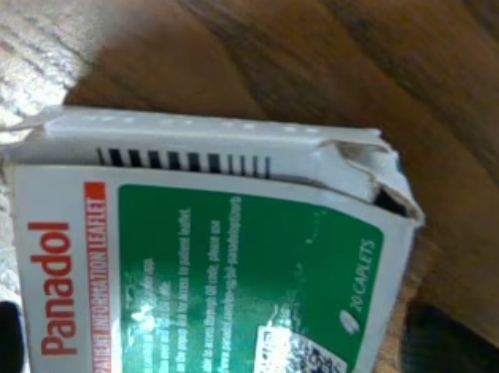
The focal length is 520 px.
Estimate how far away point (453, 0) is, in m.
0.075
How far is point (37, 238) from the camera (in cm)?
6.7
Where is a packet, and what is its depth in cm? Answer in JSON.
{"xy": [215, 230], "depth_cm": 6.5}
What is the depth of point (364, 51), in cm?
7.9
